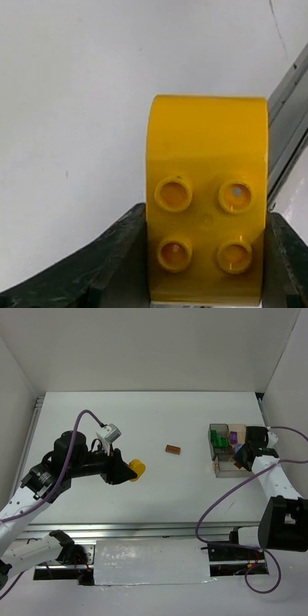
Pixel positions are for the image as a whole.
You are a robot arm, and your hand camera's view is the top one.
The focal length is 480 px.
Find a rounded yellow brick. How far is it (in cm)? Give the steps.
Location: (206, 198)
Edges: (146, 199), (266, 201)
Span in pixels = sqrt((266 - 146)**2 + (201 - 199)**2) = 120 px
True span ~ 3.2 cm
Depth = focal length * true span / span in pixels = 480 * 3.2 / 120 = 12.8 cm
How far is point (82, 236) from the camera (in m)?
0.407
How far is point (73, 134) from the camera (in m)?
0.423
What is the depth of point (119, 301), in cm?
7.5
